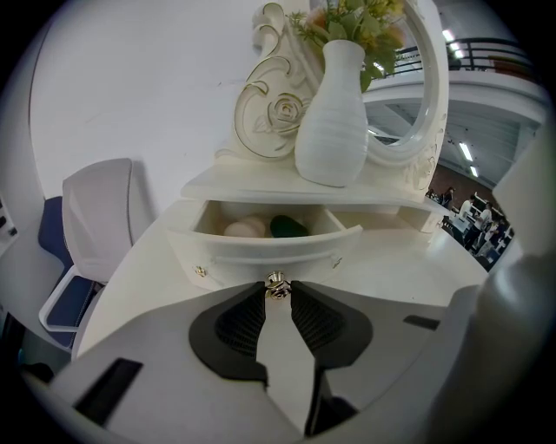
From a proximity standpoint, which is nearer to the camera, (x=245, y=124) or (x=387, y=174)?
(x=245, y=124)

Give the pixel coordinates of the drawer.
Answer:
[261, 252]

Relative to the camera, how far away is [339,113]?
4.65 inches

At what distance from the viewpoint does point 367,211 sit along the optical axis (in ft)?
1.06

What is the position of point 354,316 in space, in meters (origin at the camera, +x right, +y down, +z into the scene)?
(0.039, 0.049, 0.051)

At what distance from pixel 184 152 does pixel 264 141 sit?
0.537ft

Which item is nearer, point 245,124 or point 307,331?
point 307,331

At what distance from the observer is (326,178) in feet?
0.53

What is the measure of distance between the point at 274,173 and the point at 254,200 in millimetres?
85

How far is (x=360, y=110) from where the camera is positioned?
0.12m

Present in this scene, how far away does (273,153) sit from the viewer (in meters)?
0.22

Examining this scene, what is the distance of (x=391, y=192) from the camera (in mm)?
232

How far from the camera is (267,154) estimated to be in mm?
221

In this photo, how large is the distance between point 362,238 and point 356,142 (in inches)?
7.03

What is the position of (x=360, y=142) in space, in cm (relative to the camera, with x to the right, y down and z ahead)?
(10.1, -9.5, 13.0)

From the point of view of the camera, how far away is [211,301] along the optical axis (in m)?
0.07

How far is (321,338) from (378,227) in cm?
30.6

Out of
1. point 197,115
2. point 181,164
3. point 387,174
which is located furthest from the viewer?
point 387,174
